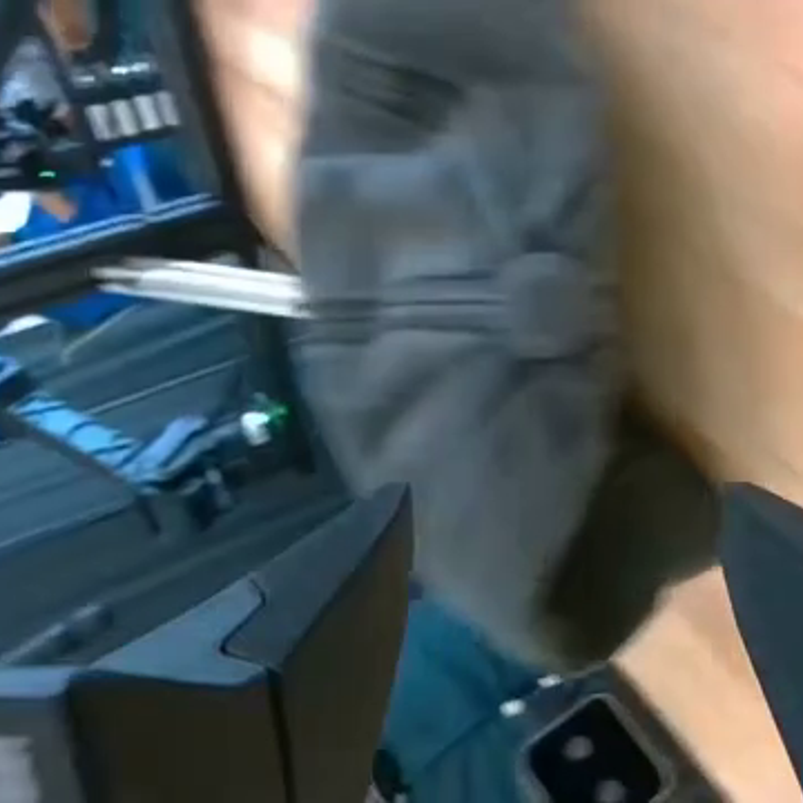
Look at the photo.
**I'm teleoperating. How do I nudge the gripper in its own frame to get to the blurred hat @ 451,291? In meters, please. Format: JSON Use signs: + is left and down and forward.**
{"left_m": 0.025, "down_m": -0.018, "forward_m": 0.086}

